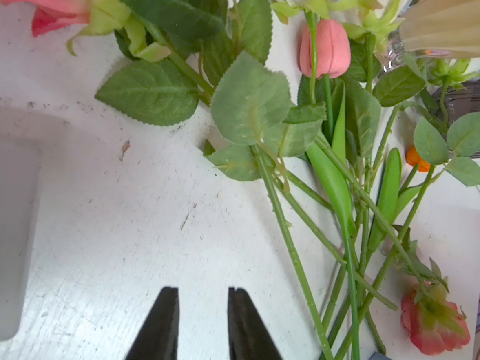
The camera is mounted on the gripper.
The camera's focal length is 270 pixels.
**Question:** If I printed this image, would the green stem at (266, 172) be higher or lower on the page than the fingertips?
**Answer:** higher

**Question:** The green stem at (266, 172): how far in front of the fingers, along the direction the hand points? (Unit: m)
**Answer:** 0.077

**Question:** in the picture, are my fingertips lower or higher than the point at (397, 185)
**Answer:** lower

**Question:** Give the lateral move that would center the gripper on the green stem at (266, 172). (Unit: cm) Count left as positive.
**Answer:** -3.9

